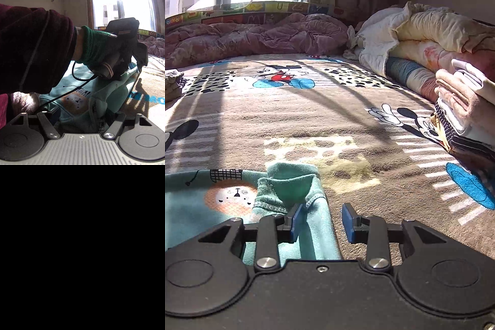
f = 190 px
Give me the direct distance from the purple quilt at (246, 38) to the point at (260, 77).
~28 inches

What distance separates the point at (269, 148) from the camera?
~10 inches

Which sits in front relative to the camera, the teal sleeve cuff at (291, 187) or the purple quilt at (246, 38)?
the teal sleeve cuff

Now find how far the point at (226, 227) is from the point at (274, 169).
~4 inches

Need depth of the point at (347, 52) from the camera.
~42 inches

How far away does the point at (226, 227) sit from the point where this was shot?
~3 inches

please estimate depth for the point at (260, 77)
~22 inches

